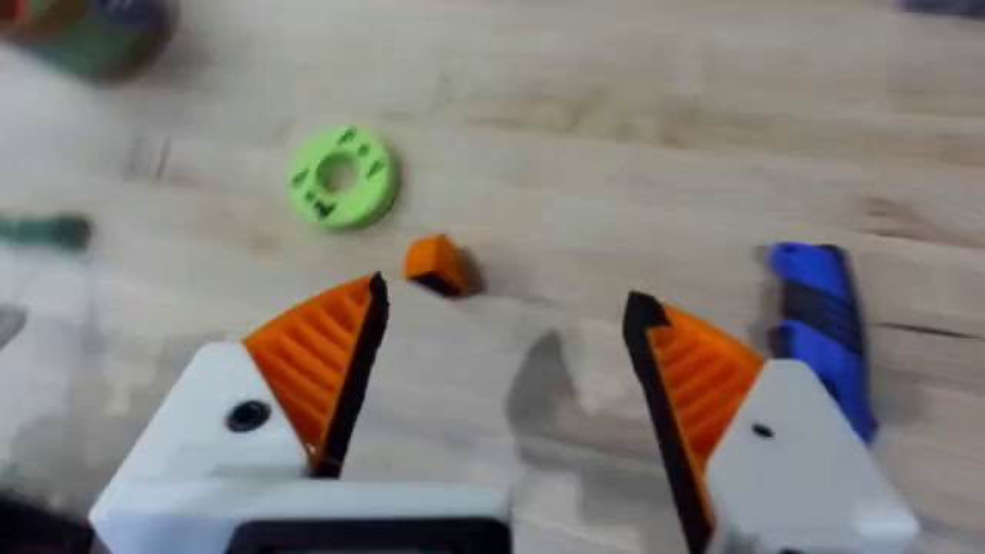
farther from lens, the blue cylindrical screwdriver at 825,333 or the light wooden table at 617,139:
light wooden table
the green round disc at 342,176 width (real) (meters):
0.09
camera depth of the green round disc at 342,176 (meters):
0.46
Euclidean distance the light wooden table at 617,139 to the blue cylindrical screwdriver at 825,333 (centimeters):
19
